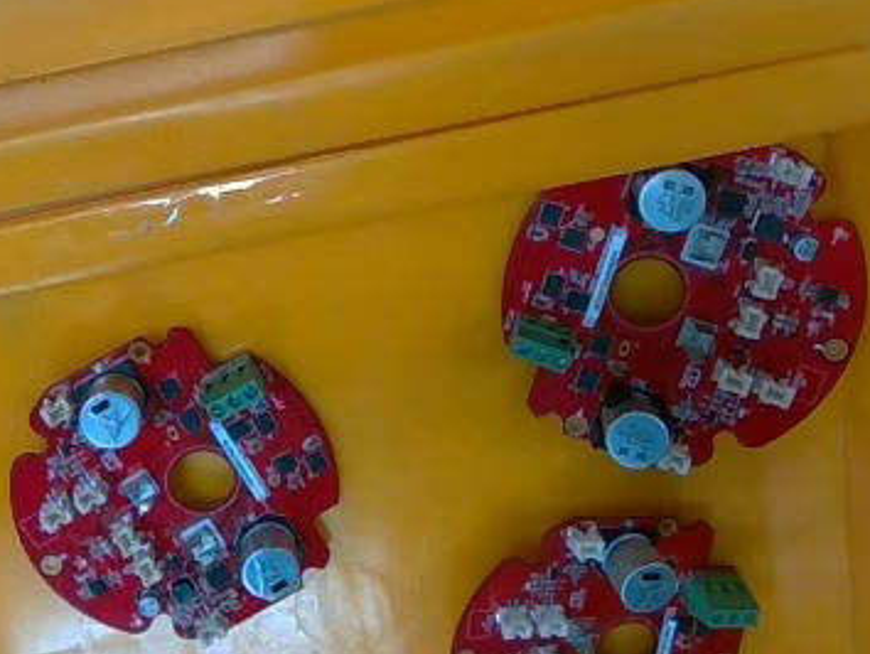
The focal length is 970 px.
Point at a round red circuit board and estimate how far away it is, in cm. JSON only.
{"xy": [497, 645], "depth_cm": 28.1}
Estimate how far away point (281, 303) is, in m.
0.267
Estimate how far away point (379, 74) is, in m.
0.185
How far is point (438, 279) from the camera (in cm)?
26.3
